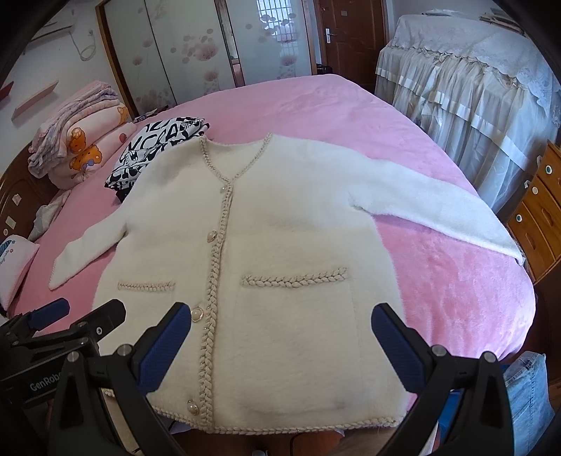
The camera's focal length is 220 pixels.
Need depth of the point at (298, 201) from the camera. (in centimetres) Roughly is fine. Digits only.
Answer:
38
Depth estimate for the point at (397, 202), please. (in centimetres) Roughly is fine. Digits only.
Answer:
33
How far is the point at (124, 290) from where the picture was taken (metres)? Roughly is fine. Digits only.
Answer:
0.32
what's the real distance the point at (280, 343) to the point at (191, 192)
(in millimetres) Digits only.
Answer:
378
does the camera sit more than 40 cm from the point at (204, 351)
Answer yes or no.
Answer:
No.
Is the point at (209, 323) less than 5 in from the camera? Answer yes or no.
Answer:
No.
